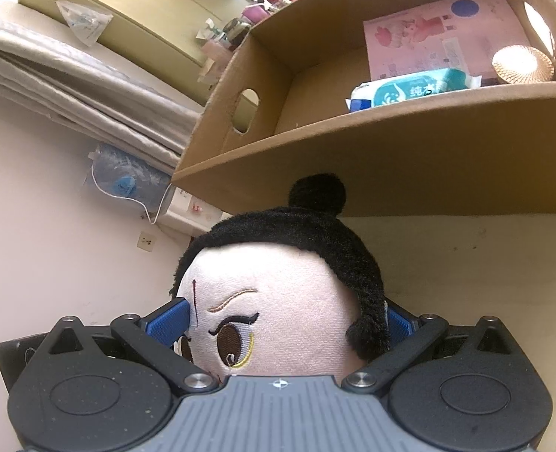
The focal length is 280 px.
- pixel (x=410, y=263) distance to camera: 7.2 inches
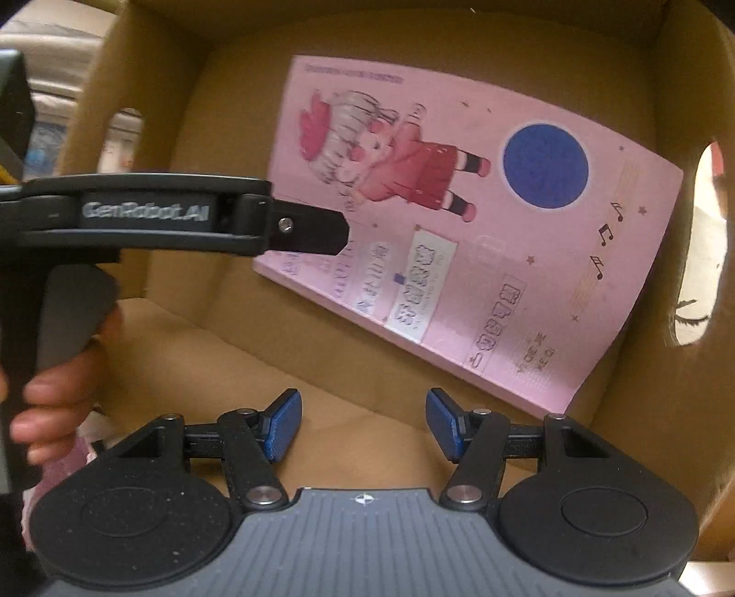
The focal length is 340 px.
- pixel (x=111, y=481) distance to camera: 1.9 inches
